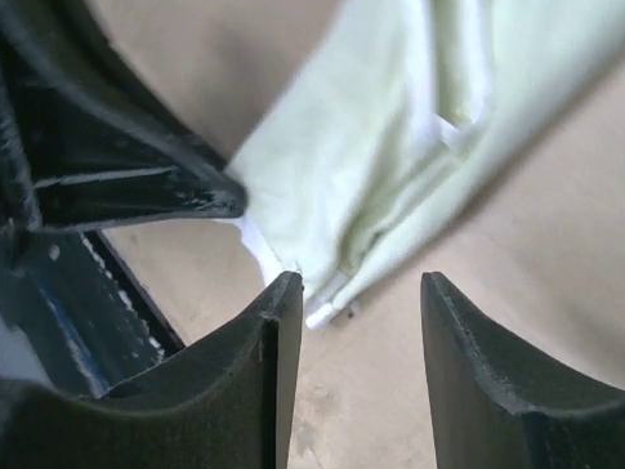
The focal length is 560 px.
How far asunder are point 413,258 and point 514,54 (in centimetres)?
8.0

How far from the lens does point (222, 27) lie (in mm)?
272

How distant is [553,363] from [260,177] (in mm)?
169

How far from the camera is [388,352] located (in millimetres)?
222

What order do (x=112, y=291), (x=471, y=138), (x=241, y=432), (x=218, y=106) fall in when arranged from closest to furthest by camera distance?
(x=241, y=432), (x=471, y=138), (x=218, y=106), (x=112, y=291)

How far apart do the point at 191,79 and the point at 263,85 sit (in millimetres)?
54

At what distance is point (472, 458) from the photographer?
7.5 cm

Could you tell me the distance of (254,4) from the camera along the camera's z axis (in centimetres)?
25.6

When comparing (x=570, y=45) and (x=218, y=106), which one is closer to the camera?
(x=570, y=45)

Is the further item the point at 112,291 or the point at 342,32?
the point at 112,291

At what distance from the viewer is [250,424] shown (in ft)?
0.27

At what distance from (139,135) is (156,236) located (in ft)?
0.39

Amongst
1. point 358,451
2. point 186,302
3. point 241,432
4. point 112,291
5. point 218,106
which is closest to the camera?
point 241,432

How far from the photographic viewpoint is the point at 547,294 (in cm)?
17.6

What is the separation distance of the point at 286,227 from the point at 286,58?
76 mm

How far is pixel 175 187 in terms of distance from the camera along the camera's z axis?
23.3cm

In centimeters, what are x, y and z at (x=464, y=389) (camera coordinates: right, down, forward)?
(2.2, 2.3, 8.1)

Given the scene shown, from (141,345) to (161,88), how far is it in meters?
0.15

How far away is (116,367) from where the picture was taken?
0.36 m

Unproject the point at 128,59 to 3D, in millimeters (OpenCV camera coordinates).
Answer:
(-104, -99, 327)

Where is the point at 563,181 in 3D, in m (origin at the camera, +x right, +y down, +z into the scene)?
(0.080, -0.017, 0.170)

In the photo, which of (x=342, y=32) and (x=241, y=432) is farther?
(x=342, y=32)

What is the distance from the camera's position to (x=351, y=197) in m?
0.20
